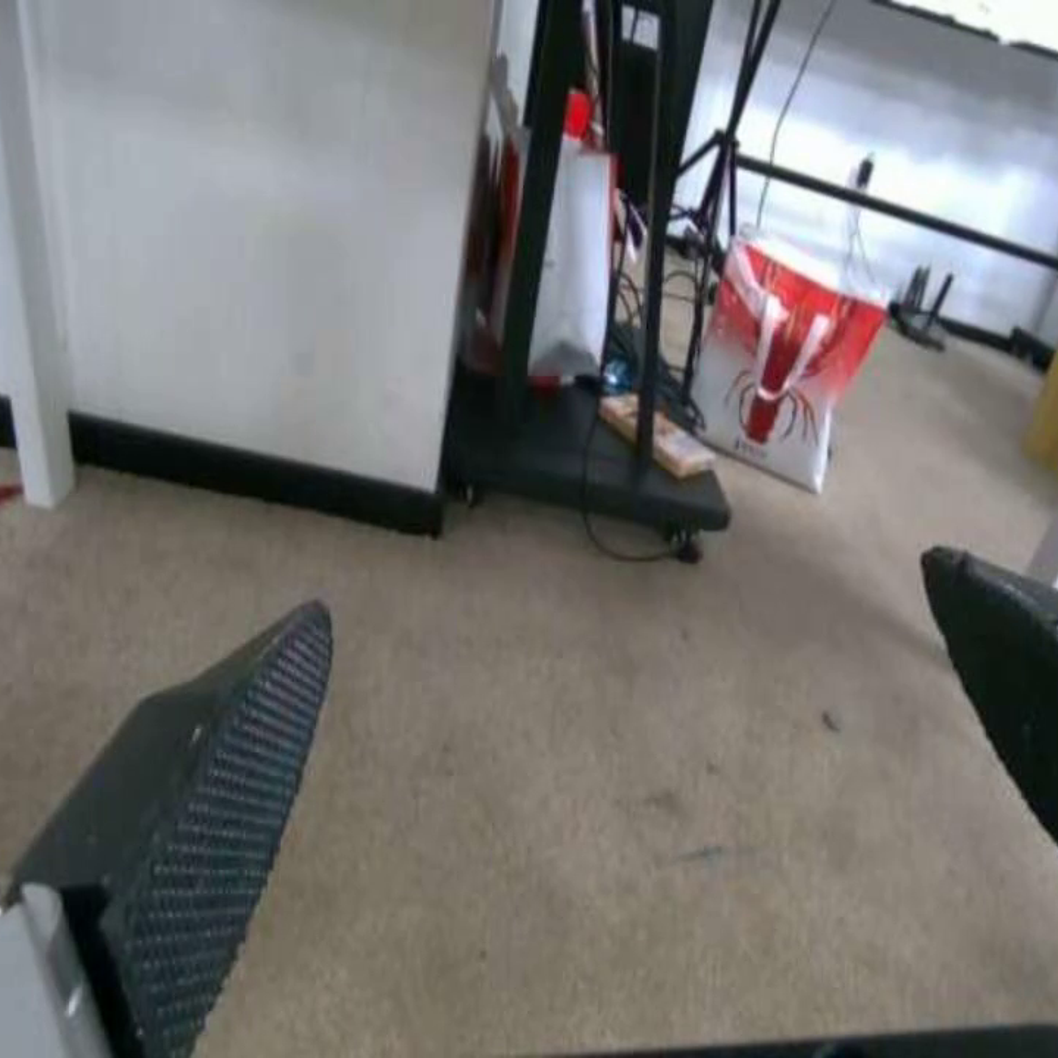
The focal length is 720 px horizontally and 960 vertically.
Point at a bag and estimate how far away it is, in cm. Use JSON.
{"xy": [791, 335], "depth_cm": 124.8}
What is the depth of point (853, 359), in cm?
124.4
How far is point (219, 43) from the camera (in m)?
0.694
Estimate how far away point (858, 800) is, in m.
0.751
